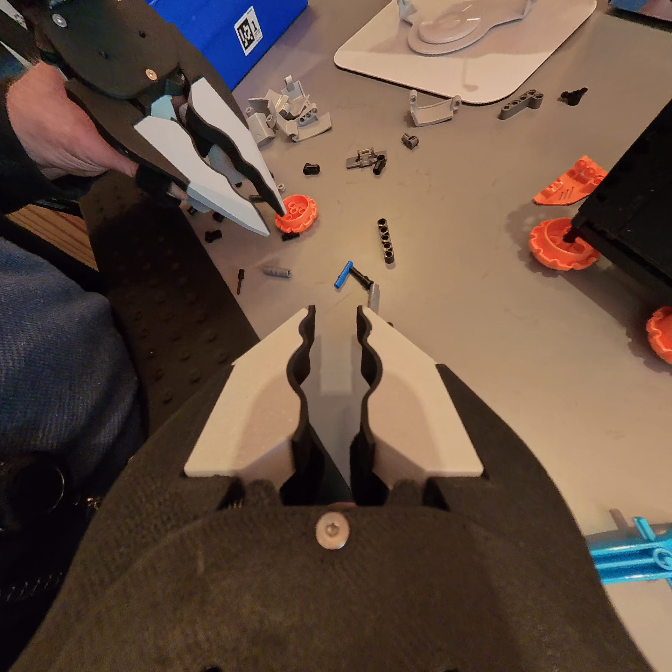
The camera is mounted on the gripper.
Between pixel column 117, row 389 and pixel column 242, row 481, the greater distance from the camera belongs to pixel column 117, row 389.
Relative to pixel column 620, row 408, pixel column 212, row 180 is further back by 5 centimeters.
Along the camera's viewing axis, the grey pin seen at column 373, row 296 is 21 centimeters out.
The grey pin seen at column 373, row 296 and pixel column 146, row 38 are 22 centimeters apart.
Judging by eye, pixel column 164, row 320 is 23 centimeters from the camera.
Seen from the camera, pixel column 309, row 161 lies at a depth of 29 centimeters.
